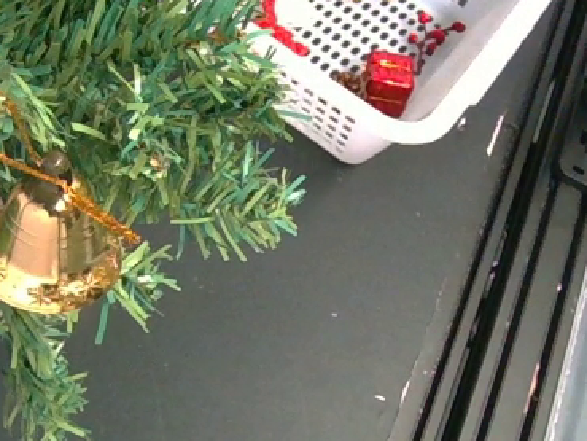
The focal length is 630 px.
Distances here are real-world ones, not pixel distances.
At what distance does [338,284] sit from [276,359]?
0.070 metres

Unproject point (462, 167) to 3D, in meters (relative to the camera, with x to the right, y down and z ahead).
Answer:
(0.134, -0.041, 0.500)

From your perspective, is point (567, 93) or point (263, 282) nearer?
point (263, 282)

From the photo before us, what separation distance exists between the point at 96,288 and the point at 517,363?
14.10 inches

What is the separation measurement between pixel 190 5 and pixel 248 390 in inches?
10.39

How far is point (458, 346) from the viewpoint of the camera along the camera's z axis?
17.20 inches

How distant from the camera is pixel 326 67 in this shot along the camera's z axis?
1.675 ft

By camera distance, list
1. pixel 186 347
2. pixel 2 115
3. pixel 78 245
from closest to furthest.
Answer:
1. pixel 2 115
2. pixel 78 245
3. pixel 186 347

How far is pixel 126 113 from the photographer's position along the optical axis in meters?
0.158

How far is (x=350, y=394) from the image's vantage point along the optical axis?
1.314 ft

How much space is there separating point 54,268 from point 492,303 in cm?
37.1

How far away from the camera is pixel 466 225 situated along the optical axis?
0.478m

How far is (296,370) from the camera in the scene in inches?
15.74

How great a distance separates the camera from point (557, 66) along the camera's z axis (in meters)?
0.574

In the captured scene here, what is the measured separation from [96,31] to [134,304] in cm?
8.5

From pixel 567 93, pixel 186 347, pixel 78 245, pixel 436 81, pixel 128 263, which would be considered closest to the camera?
pixel 78 245

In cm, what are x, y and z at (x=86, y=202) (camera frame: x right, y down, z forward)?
(-4.8, -0.4, 14.6)

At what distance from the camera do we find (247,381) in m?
0.390

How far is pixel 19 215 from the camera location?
0.146m

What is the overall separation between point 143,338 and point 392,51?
307 millimetres

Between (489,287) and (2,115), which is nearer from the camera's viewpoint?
(2,115)

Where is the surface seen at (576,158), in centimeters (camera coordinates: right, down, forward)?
(23.3, -5.1, 51.6)
